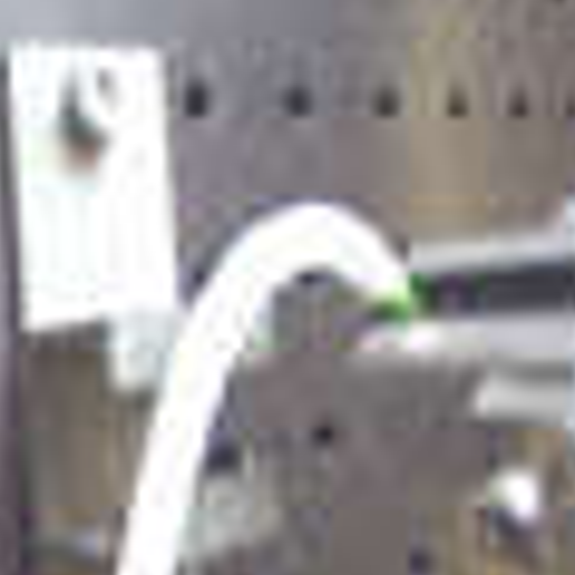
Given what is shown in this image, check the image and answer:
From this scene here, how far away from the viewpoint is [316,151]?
198 mm

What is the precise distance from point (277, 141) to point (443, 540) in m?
0.075

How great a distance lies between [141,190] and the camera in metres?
0.167

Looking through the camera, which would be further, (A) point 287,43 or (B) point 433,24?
(B) point 433,24

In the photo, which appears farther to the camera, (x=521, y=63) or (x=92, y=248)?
(x=521, y=63)

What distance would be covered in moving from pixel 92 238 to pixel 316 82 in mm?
58

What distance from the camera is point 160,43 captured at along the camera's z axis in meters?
0.175

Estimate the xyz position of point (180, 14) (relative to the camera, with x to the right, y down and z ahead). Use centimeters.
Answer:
(-1.9, -3.6, 17.8)

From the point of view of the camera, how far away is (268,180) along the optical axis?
0.189 m

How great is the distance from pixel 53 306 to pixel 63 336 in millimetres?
12

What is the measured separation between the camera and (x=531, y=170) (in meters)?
0.246

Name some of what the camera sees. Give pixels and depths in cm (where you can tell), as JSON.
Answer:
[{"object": "post", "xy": [112, 268], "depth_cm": 16.2}, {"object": "cable", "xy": [170, 560]}]

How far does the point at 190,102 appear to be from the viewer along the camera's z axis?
0.187m

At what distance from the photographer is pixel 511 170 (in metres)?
0.240

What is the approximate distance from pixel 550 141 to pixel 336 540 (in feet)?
0.336

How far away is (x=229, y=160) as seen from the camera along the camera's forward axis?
183 mm

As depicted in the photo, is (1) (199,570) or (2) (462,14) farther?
(2) (462,14)

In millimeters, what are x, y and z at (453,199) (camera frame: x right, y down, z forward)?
(37, -15, 225)
